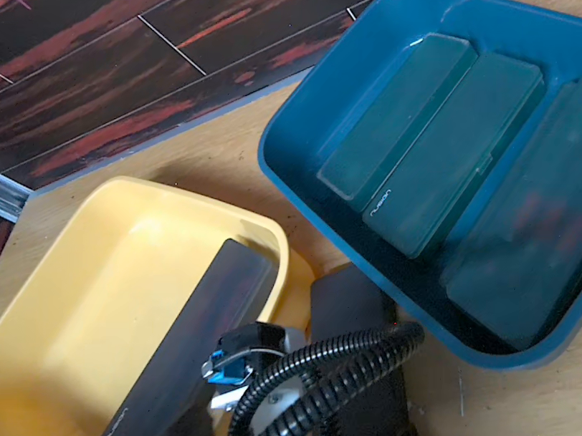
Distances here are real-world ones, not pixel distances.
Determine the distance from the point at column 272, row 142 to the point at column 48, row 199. 51.7 cm
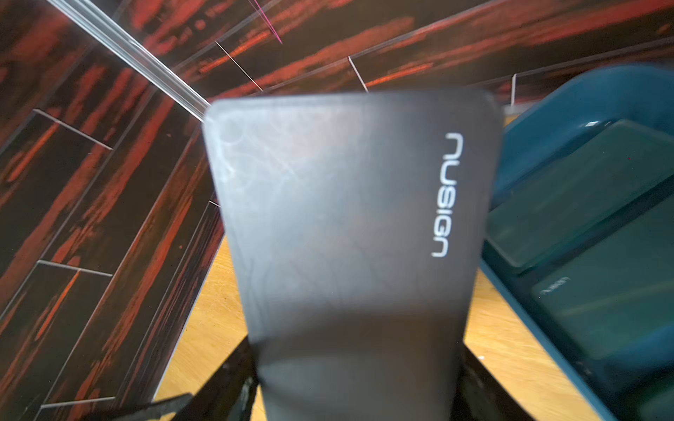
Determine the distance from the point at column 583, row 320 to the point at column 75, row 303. 79.2 cm
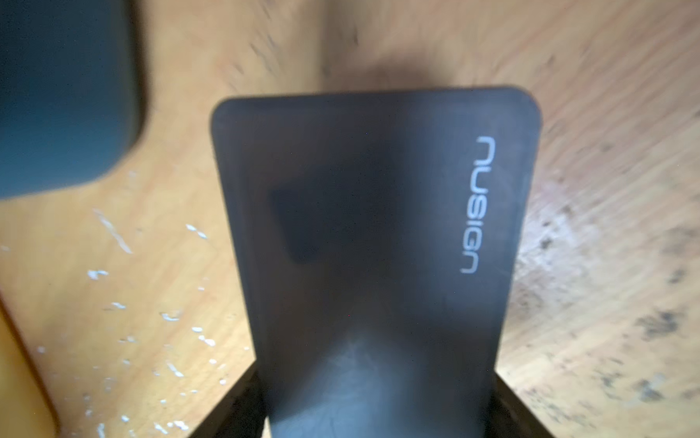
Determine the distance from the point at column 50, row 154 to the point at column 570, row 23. 18.4 cm
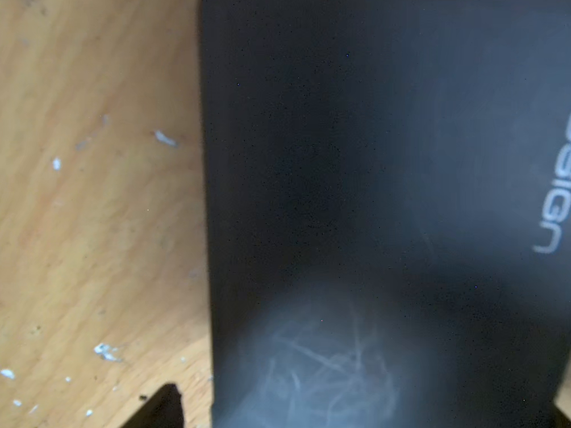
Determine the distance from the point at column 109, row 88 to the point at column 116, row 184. 2.4 cm
